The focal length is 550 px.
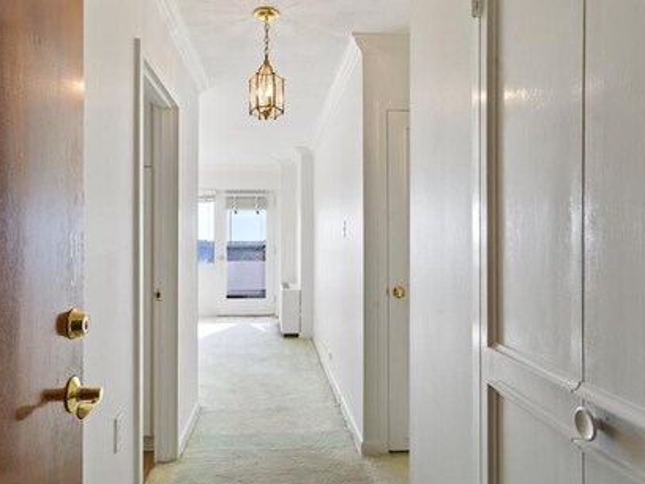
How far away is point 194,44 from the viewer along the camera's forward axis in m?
3.31

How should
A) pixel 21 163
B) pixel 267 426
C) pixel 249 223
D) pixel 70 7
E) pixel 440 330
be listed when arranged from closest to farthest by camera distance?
pixel 21 163
pixel 70 7
pixel 440 330
pixel 267 426
pixel 249 223

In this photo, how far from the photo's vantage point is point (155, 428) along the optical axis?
3154 mm

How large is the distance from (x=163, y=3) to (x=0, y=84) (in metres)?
2.03

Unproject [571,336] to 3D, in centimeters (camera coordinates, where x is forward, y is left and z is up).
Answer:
(99, -44, -17)

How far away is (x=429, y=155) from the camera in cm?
186

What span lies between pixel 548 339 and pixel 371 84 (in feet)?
8.04

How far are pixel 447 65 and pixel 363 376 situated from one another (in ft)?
6.96

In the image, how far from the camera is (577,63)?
94 cm

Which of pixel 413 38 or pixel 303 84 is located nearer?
pixel 413 38

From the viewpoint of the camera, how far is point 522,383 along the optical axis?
118 centimetres

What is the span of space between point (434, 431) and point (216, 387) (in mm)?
3221

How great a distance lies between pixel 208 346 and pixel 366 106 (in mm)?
4129

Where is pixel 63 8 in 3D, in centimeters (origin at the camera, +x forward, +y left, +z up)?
(104, 50, 45)

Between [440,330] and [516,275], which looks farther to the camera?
[440,330]

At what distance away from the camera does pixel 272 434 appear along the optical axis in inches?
142

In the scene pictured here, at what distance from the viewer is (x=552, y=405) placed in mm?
1065

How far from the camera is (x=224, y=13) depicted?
2824mm

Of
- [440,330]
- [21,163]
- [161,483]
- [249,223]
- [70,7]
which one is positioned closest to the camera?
[21,163]

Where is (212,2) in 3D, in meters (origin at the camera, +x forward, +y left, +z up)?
(2.69, 0.55, 1.20)

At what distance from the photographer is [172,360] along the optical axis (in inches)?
125

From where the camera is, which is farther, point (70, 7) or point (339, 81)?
point (339, 81)

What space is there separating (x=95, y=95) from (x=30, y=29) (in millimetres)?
872
